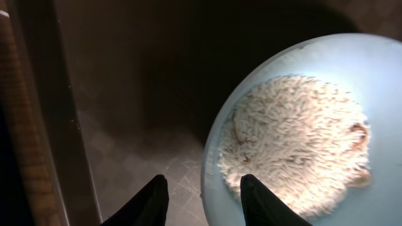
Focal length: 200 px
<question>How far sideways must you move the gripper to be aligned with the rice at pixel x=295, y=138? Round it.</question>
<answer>6 cm right</answer>
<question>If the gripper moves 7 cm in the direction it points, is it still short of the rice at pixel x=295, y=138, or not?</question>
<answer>no</answer>
